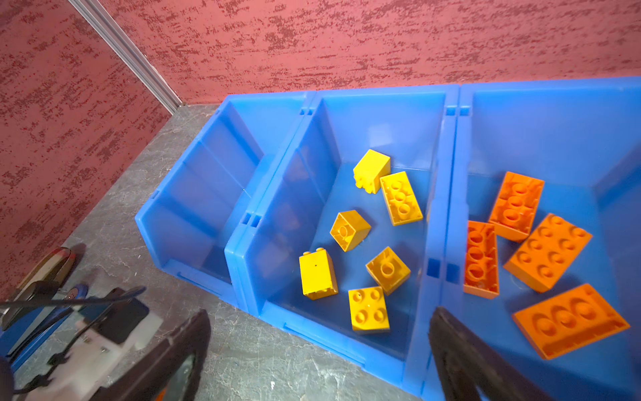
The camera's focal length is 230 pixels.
> Right or left: which direction should I push the orange bin @ <555, 114> to widen its gap from the photo's centre line?
Right
> Which side of the orange bin @ <555, 114> would you tap to send it away from the middle of the picture, left or right?
Left
